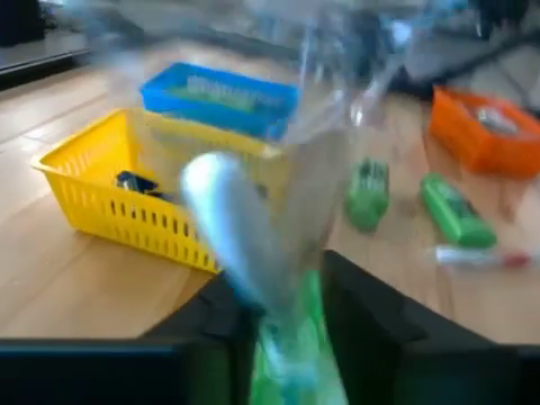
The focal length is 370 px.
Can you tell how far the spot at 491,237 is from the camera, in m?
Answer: I'd estimate 0.355 meters.
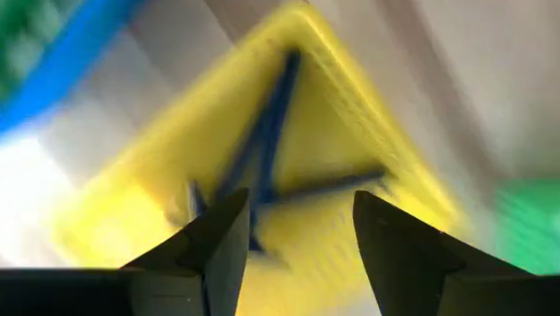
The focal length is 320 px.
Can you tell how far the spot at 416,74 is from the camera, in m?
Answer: I'd estimate 0.171 meters.
